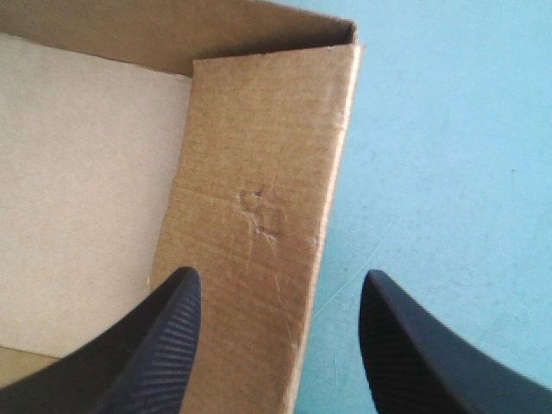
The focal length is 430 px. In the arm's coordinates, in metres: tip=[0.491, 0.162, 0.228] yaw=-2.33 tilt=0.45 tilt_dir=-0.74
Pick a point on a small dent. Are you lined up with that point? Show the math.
Small dent: at (260, 212)
Where the gripper would land: (278, 279)
Error right in the image: about -0.009 m
Error up in the image: about 0.026 m
Image right, in the arm's axes = (cos(yaw), sin(yaw)) = (cos(-2.33), sin(-2.33)) = (-0.688, -0.725)
Image up, in the arm's axes = (-sin(yaw), cos(yaw)) = (0.725, -0.688)
Move = error right * image right + error up * image up = -0.009 * (-0.688, -0.725) + 0.026 * (0.725, -0.688) = (0.025, -0.011) m
Goal = tip + move = (0.491, 0.162) + (0.025, -0.011) = (0.516, 0.151) m
Distance to move = sqrt(0.025^2 + (-0.011)^2) = 0.027 m
Lined up (within 0.02 m)? 0.027 >= 0.02, so no
